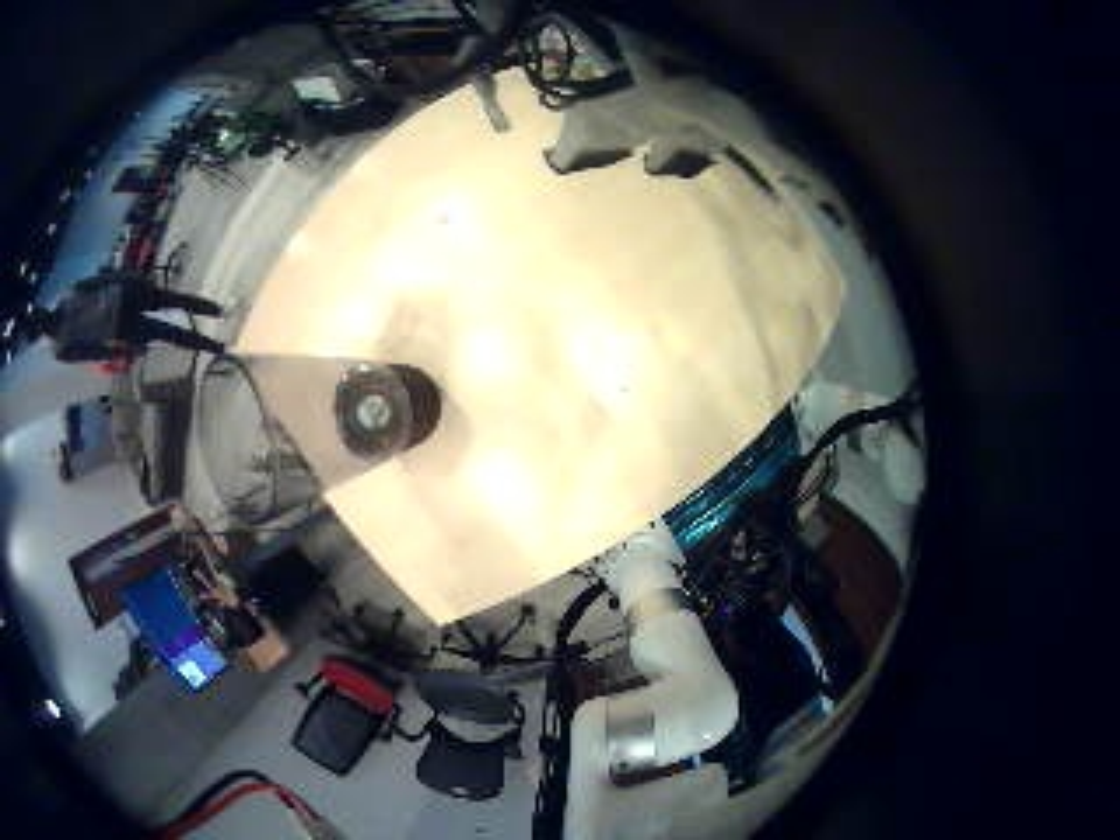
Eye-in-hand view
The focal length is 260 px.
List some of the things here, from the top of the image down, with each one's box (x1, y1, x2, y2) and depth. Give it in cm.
black cylindrical object: [336, 364, 441, 458], 22.3 cm
black office chair: [441, 606, 550, 672], 131.0 cm

